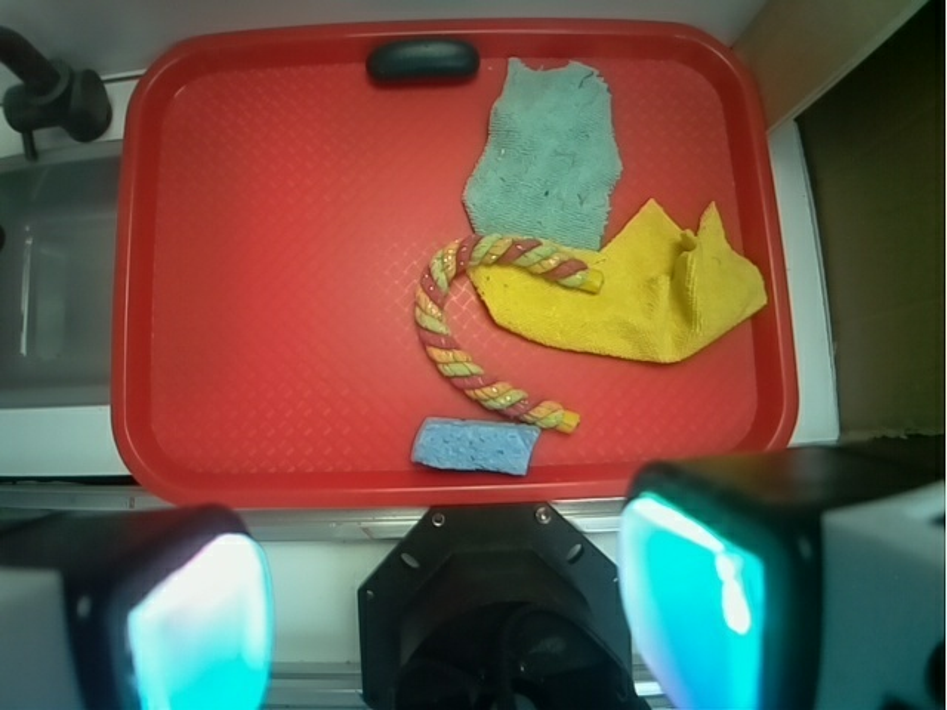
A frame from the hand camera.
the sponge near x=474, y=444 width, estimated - 1 inch
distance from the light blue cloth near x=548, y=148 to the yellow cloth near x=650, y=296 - 4 inches
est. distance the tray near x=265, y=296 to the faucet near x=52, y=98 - 7 inches
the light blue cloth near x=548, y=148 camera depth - 12 inches
